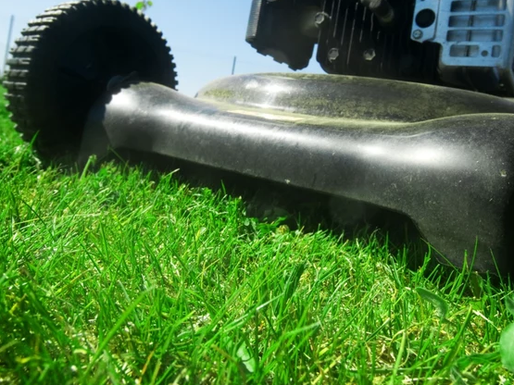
Prompt: Range to the black mower deck at (349, 150), in cm?
Response: Around 54.7 centimeters

Prompt: Estimate how far point (502, 0) lies from the black mower deck at (349, 150) in the physical scene. (Unit: cm)
Response: Around 28.0 centimeters

Prompt: Point (387, 44) is how far from the small front wheel at (78, 70), in cm?
Response: Around 39.5 centimeters

Prompt: what depth is the small front wheel at (78, 70) at
(Unit: cm)
Response: Around 77.7 centimeters

Prompt: How far from the camera would you say point (387, 44) is, in cm?
Response: Around 76.7 centimeters

Prompt: Tell me: point (502, 0) or point (348, 157), which is nearer the camera?
Response: Point (348, 157)

